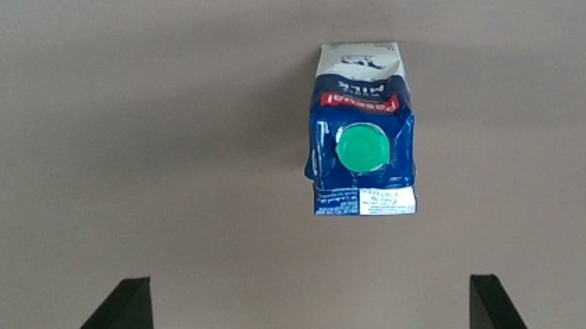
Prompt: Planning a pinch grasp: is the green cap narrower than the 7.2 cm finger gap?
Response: Yes

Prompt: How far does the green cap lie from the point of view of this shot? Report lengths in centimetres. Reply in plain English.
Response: About 34.4 cm from the camera.

